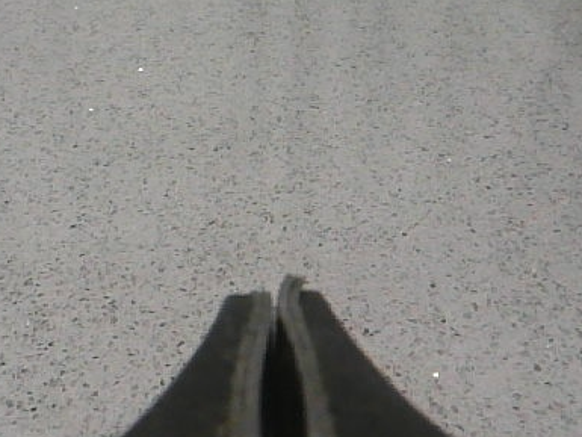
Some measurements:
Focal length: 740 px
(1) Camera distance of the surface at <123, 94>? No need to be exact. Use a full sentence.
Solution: The depth of the surface at <123, 94> is 44 centimetres.
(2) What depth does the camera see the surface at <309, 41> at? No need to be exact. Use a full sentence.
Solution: The depth at the surface at <309, 41> is 49 centimetres.
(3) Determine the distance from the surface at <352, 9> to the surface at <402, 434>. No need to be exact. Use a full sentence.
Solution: A straight line from the surface at <352, 9> to the surface at <402, 434> would be 47 centimetres long.
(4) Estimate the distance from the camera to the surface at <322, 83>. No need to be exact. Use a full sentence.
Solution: The distance from the camera to the surface at <322, 83> is 45 centimetres.
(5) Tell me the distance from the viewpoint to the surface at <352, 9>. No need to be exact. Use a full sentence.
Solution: The camera sees the surface at <352, 9> at a depth of 52 centimetres.
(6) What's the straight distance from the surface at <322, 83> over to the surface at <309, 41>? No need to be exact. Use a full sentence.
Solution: The direct distance between the surface at <322, 83> and the surface at <309, 41> works out to 5 centimetres.
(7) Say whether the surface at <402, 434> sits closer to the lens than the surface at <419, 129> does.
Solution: Yes.
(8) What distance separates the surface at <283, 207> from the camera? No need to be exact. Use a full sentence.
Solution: The surface at <283, 207> is at a depth of 37 centimetres.
